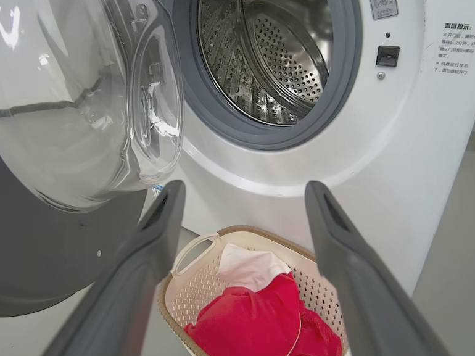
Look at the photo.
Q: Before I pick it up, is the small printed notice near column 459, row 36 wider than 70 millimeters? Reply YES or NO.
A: NO
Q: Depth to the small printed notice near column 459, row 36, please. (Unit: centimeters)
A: approx. 27.0 centimeters
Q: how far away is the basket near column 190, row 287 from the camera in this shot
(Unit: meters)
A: approx. 0.511 meters
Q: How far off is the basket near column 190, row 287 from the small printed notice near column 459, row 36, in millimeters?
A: approx. 508 millimeters
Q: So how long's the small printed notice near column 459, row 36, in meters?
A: approx. 0.047 meters
